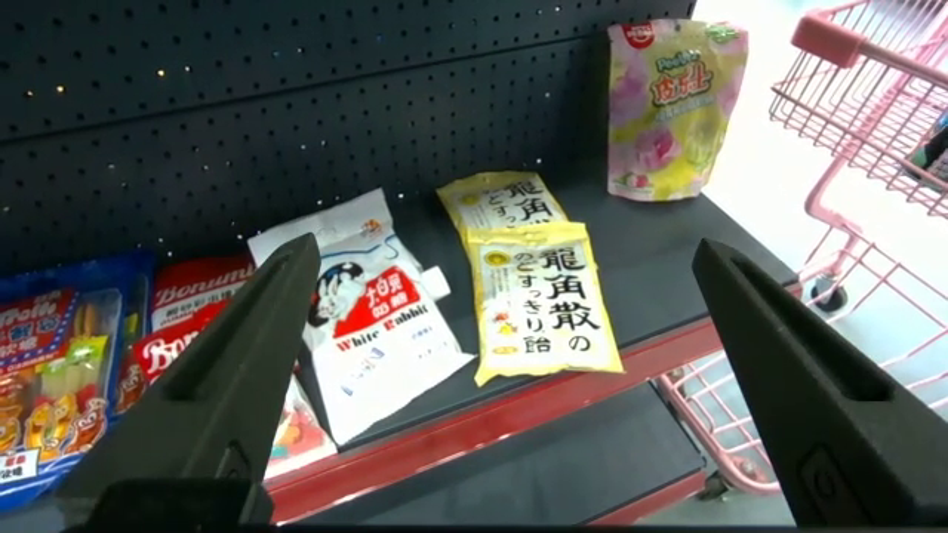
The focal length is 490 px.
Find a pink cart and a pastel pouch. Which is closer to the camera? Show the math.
Pink cart: pixel (861, 101), depth ≈ 48.8 cm
Pastel pouch: pixel (679, 58), depth ≈ 54.3 cm
Comparison: 48.8 < 54.3
Closer: pink cart
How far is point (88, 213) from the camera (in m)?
0.472
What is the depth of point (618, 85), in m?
0.551
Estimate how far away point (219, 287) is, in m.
0.488
